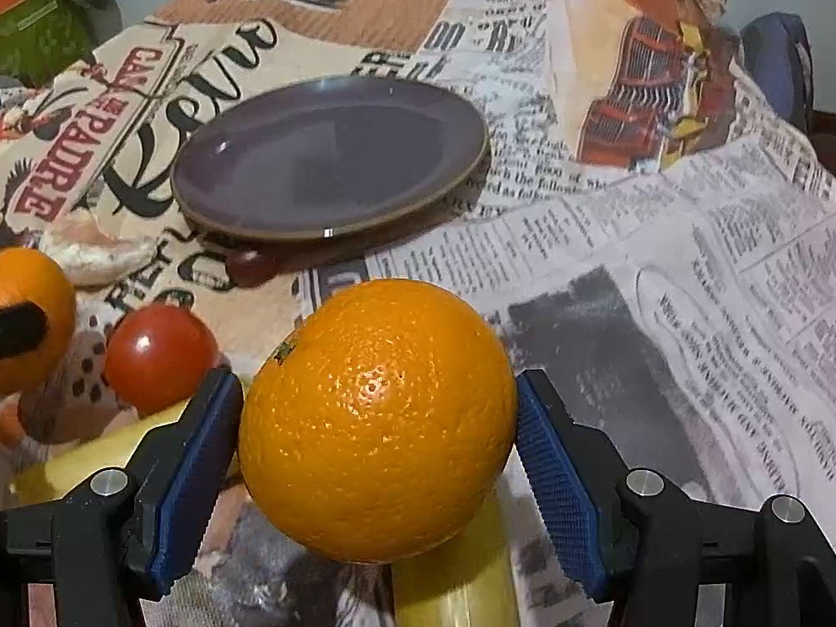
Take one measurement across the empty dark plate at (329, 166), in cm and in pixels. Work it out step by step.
Physical size ≈ 18.6 cm
Edges: (173, 186), (488, 130)
Size in the image = √((488 − 173)² + (186 − 130)²) = 320 px
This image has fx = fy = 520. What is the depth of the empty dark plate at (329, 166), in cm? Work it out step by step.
Depth = focal length × physical size / size in the image = 520 × 18.6 / 320 = 30.2 cm
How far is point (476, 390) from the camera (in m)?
0.096
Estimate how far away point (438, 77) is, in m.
0.392
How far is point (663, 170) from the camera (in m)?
0.275
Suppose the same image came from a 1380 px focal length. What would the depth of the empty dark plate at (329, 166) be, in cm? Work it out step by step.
Depth = focal length × physical size / size in the image = 1380 × 18.6 / 320 = 80.2 cm
